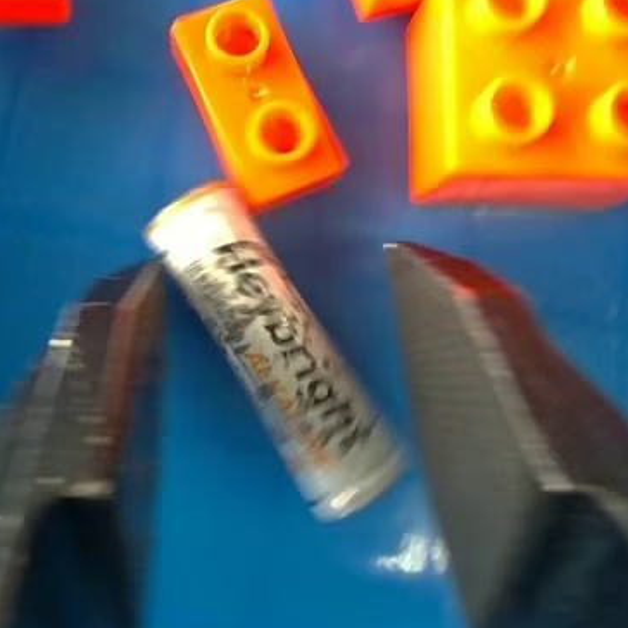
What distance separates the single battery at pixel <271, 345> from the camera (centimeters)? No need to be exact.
9 centimeters
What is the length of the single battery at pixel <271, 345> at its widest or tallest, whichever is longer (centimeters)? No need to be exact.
5 centimeters
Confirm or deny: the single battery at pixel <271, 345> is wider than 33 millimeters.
no
